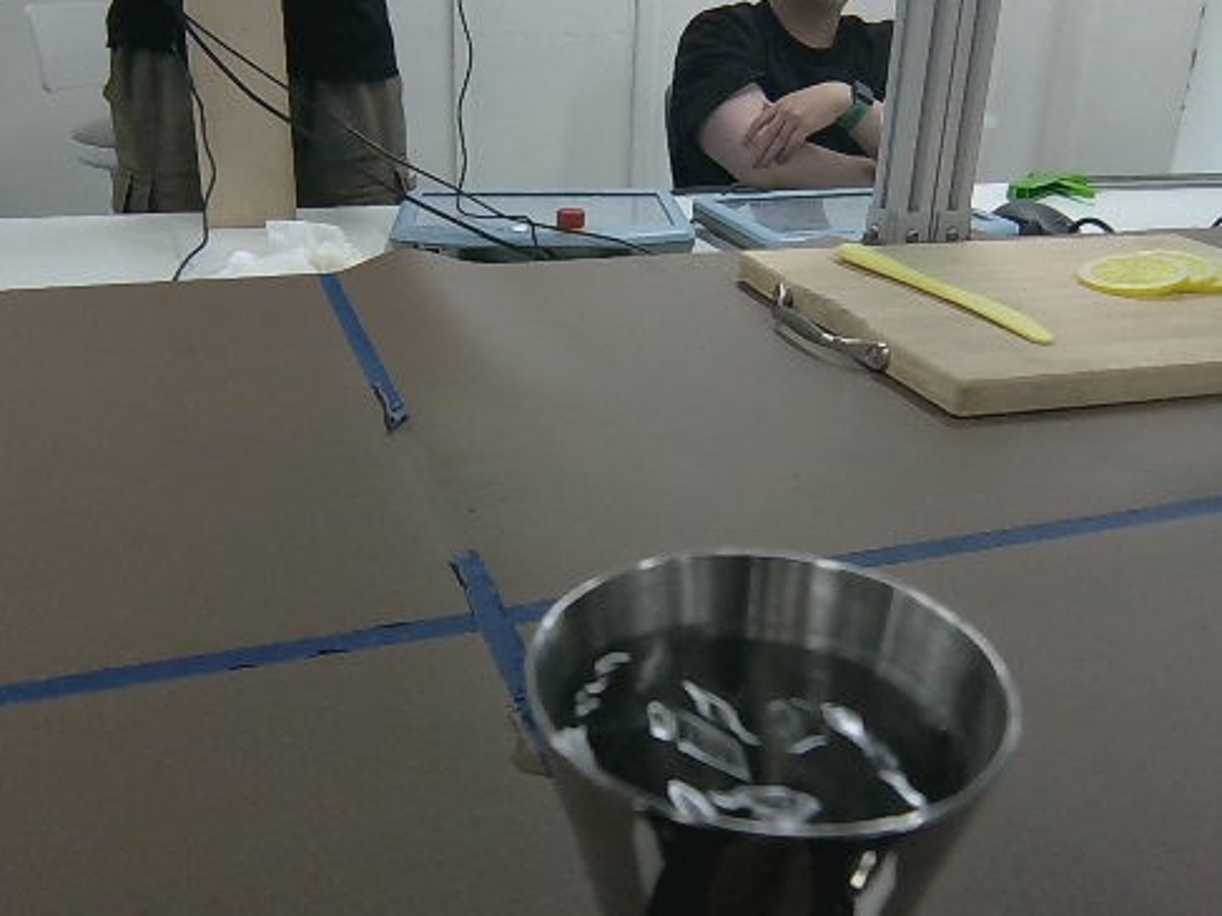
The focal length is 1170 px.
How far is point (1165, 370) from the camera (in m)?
0.530
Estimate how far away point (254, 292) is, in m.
0.648
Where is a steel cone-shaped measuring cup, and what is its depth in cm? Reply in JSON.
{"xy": [779, 731], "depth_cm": 19.3}
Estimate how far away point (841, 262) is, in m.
0.684
